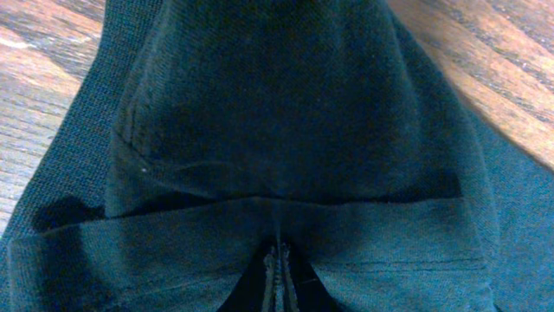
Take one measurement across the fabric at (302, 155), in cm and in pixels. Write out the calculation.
Real size ≈ 15.6 cm
Endpoints: (45, 155), (527, 155)
Size in the image = 527 - 45 = 482 px
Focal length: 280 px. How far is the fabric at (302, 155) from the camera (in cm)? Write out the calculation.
Depth = focal length * real size / size in the image = 280 * 15.6 / 482 = 9.1 cm
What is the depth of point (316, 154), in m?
0.089
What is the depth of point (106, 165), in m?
0.079
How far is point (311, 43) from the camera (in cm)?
8.0
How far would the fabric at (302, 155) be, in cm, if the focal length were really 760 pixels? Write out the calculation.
Depth = focal length * real size / size in the image = 760 * 15.6 / 482 = 24.6 cm
